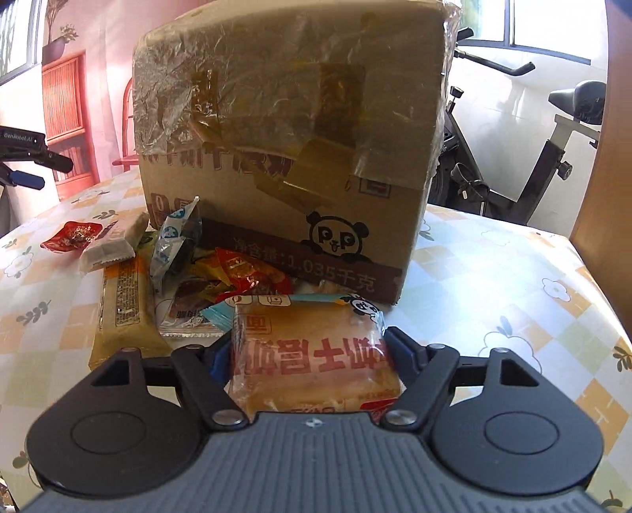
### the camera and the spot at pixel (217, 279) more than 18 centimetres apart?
Yes.

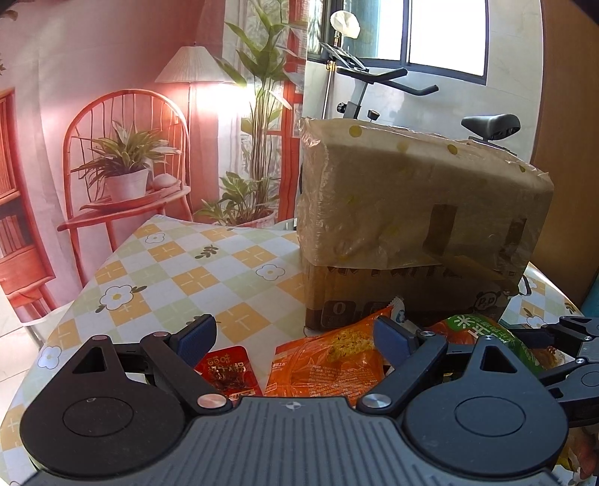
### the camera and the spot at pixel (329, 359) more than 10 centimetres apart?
Yes.

